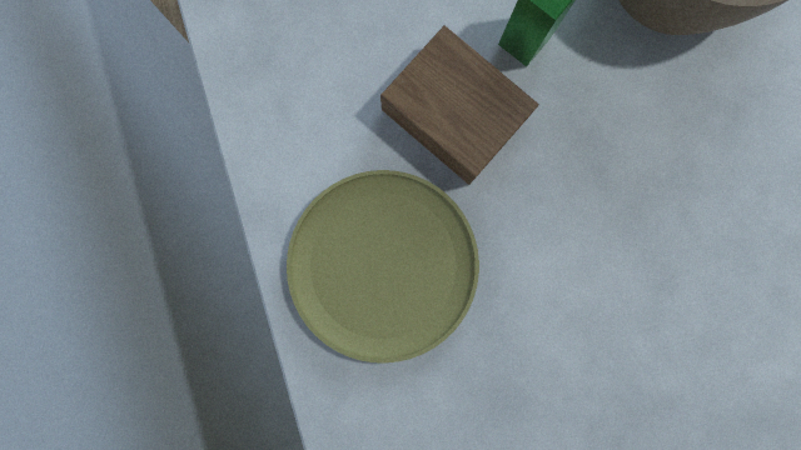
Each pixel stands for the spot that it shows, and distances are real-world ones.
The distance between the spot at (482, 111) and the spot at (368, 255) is 4.8 inches.
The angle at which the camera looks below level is 85 degrees.
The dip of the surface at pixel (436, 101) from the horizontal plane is 0 degrees.
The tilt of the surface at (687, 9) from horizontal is 84 degrees.
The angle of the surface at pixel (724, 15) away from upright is 5 degrees.
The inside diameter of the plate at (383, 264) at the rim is 4.9 inches.
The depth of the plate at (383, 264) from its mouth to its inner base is 0.3 inches.
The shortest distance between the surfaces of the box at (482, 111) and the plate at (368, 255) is 0.7 inches.
